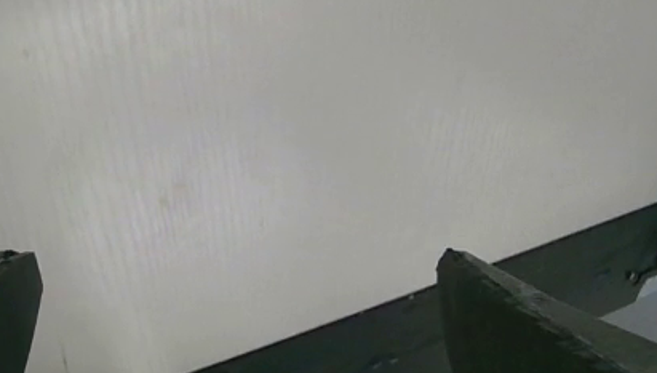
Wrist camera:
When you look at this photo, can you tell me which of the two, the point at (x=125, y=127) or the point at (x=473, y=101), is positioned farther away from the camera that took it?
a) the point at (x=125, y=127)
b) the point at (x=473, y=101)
b
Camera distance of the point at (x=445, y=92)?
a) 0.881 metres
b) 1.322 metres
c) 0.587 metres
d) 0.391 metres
d
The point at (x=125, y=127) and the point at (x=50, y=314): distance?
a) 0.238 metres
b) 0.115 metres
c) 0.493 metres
b
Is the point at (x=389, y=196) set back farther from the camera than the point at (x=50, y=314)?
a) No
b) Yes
b
